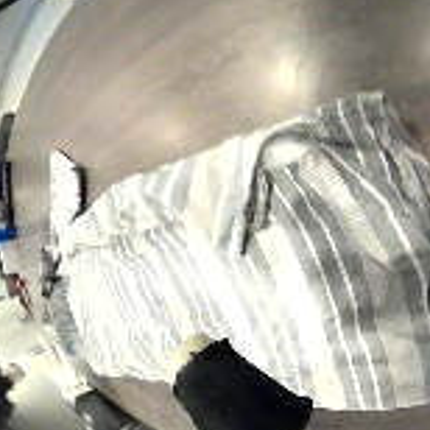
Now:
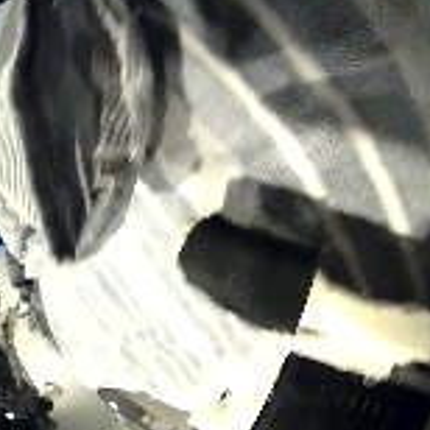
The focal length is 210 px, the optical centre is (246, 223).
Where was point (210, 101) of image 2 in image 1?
[279, 209]
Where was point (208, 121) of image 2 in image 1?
[276, 214]
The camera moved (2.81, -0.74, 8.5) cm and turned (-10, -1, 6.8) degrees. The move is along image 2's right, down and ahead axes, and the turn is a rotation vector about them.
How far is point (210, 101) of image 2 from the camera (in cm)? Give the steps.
In image 1: (279, 209)
Lens distortion: too large to triangulate
Depth ≈ 4.2 cm
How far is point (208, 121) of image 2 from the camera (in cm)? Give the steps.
In image 1: (276, 214)
Lens distortion: too large to triangulate
Depth ≈ 4.5 cm
